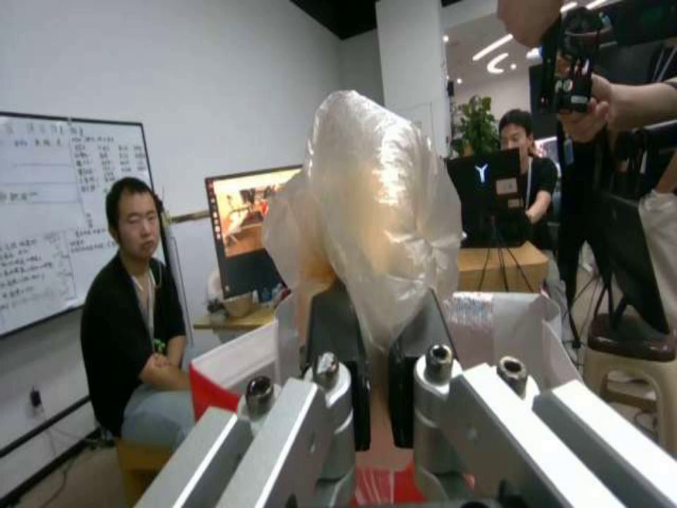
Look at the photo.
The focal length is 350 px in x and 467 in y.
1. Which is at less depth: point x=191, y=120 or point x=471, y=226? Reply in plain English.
Comparing how far point x=191, y=120 and point x=471, y=226 are from the camera, the nearer is point x=471, y=226.
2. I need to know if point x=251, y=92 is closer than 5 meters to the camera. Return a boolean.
True
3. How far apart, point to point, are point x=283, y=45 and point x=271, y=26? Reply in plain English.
The segment joining point x=283, y=45 and point x=271, y=26 has a length of 0.29 meters.
